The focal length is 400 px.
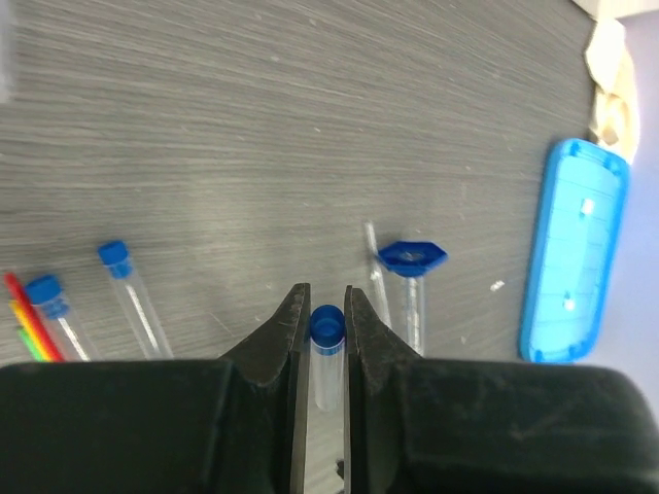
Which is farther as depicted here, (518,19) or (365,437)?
(518,19)

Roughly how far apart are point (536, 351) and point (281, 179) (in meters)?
0.516

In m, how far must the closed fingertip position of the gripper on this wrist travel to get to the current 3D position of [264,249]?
0.125

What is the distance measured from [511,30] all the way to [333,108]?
0.294 m

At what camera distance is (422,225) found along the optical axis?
38.2 cm

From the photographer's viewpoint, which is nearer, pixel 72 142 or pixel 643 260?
pixel 72 142

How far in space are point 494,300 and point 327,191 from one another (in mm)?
312

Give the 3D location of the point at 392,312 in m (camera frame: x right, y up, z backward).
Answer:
(0.057, -0.058, -0.367)

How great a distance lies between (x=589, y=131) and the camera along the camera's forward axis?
654 millimetres

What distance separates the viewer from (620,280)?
0.695m

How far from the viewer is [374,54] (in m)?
0.311

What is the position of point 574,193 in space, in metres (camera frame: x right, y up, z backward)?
(0.362, 0.081, -0.591)

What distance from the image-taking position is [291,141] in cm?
27.1

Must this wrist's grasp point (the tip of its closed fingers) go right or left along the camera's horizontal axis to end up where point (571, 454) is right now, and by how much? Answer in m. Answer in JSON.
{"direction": "right", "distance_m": 0.021}

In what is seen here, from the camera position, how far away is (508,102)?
1.520 ft

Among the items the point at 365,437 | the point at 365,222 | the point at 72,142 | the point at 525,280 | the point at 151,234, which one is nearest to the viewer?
the point at 365,437

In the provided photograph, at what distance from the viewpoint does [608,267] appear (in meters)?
0.687

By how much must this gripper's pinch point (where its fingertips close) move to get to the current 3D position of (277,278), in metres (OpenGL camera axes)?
(-0.033, -0.003, -0.127)

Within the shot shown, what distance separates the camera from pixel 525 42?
1.553ft

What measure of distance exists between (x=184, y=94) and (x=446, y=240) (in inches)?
11.31

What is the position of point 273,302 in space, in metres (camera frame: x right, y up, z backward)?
(-0.039, -0.036, -0.277)

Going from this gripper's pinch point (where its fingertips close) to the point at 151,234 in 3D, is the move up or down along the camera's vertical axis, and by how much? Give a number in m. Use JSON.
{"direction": "up", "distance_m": 0.025}

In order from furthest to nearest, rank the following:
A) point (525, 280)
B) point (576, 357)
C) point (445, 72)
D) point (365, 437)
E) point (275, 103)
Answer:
point (576, 357) → point (525, 280) → point (445, 72) → point (275, 103) → point (365, 437)

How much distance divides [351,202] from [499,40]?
0.920 ft

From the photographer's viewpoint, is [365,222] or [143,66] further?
[365,222]

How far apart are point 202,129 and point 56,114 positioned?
7.0 centimetres

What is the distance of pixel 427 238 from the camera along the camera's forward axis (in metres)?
0.389
